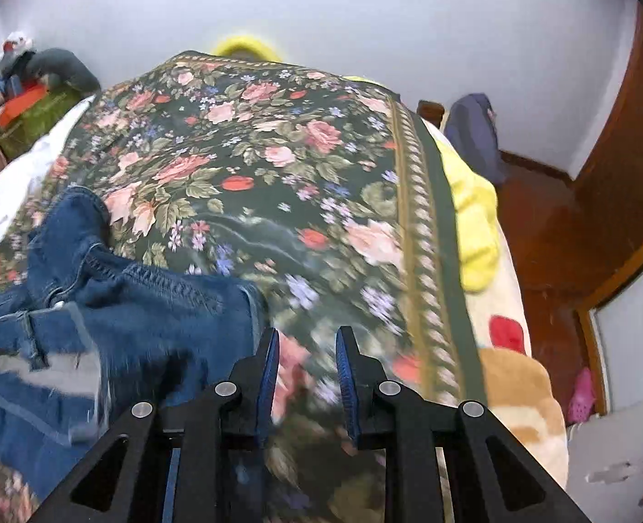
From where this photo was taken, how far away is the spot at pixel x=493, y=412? That's 15.0cm.
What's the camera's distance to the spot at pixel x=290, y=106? Its depth is about 39.7cm.
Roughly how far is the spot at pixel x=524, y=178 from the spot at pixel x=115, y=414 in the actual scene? My estimate is 191.1cm.
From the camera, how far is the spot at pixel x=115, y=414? I'd estimate 11.4cm.
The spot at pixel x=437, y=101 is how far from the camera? About 116.2cm.
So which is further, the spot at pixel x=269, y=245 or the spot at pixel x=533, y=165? The spot at pixel x=533, y=165 is the farther one.
